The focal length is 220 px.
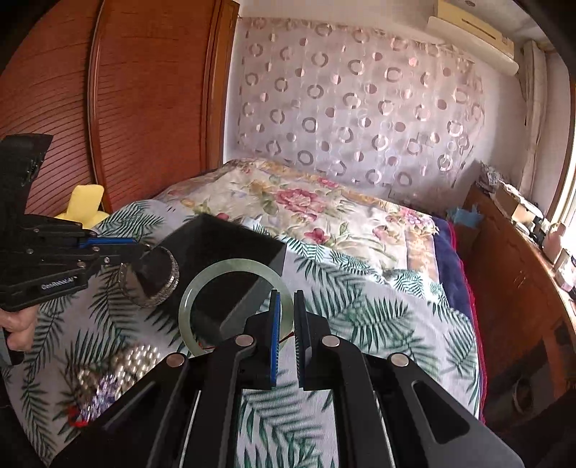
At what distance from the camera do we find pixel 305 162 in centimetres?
199.6

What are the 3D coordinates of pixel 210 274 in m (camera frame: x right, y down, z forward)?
(-0.049, 0.020, 0.135)

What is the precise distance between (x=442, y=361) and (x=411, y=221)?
105.9 cm

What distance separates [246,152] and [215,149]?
0.630 metres

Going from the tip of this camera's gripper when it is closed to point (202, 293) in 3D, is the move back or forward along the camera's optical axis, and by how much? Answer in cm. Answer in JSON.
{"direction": "forward", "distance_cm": 5.1}

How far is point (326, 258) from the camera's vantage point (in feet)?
2.381

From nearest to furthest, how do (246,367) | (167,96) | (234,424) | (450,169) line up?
(234,424)
(246,367)
(167,96)
(450,169)

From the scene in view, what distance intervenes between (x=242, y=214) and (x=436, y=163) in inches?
66.29

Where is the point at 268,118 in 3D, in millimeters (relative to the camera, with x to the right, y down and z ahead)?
(-178, -1184, 1870)

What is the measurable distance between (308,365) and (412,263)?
88.0 centimetres

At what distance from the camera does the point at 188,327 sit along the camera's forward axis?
119 millimetres

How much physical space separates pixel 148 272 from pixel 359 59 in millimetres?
2036

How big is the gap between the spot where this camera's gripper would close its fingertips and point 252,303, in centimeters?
9.3

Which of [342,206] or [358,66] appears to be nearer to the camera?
[342,206]

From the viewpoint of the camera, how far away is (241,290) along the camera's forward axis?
0.628ft

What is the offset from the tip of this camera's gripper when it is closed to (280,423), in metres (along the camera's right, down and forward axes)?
(-0.007, 0.120, 0.015)

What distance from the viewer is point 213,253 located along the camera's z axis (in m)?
0.288

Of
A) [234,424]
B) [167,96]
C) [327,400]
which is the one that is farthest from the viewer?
[167,96]

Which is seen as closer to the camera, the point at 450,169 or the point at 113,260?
the point at 113,260

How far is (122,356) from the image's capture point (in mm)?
156

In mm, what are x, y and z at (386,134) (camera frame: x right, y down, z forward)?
(840, -918, 1586)

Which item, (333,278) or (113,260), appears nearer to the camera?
(113,260)

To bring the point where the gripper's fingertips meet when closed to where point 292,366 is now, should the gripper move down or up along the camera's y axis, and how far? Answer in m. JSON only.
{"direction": "down", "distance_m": 0.084}

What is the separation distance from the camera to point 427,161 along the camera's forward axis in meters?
1.534

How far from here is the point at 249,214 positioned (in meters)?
0.918

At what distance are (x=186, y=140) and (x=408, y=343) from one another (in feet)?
4.209

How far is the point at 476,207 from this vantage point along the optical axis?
4.328 ft
